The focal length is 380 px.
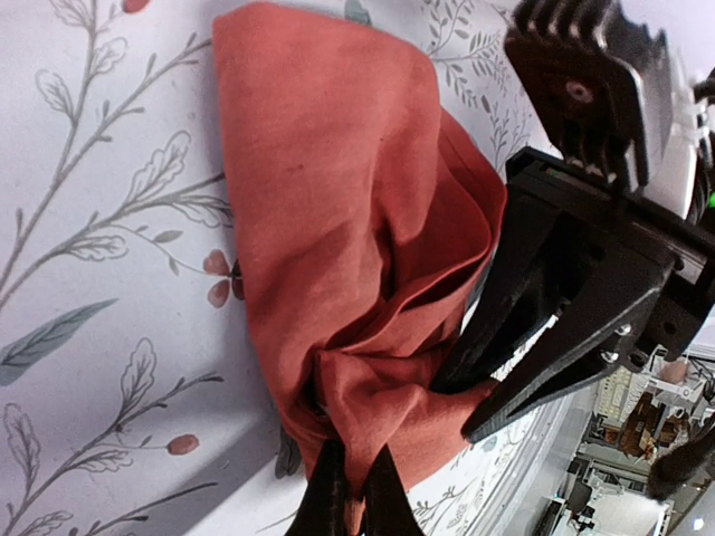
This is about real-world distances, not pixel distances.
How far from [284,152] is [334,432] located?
0.218 feet

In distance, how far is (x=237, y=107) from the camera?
72 millimetres

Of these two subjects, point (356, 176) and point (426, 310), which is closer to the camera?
point (356, 176)

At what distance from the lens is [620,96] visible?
2.40 inches

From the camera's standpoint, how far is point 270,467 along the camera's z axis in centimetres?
9.6

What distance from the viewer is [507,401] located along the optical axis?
10.5 cm

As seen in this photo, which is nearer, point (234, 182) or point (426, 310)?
point (234, 182)

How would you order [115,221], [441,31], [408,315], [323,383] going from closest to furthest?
[115,221] → [323,383] → [408,315] → [441,31]

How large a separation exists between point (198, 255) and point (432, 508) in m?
0.187

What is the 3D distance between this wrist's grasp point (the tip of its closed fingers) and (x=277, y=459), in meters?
0.023

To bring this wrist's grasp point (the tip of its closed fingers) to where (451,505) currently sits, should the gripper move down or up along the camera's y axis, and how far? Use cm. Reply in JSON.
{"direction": "down", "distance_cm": 9.7}

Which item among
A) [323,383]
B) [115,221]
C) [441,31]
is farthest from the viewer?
[441,31]

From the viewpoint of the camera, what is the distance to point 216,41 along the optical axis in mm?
69

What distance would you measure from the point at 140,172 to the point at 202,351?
4.1 cm

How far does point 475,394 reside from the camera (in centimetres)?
11.7

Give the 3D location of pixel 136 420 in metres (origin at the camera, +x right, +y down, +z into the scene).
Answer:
(-0.047, 0.034, 0.068)

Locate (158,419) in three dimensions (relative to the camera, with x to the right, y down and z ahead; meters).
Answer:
(-0.043, 0.035, 0.072)

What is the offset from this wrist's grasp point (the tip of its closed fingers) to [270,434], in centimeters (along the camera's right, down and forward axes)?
(-2.3, -0.5, 0.1)

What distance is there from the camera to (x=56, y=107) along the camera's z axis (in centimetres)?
5.0

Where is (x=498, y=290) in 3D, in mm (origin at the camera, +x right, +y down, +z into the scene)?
(48, 9, 121)

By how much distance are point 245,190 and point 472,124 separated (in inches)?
4.47

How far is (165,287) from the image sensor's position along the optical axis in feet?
0.235

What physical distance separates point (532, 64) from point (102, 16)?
0.095 meters

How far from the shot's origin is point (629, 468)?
2.842m

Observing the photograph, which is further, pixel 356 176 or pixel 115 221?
pixel 356 176

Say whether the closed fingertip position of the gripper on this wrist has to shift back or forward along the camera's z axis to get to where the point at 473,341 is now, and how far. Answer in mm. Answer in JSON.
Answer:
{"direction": "forward", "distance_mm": 25}

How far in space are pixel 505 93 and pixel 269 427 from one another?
0.614 ft
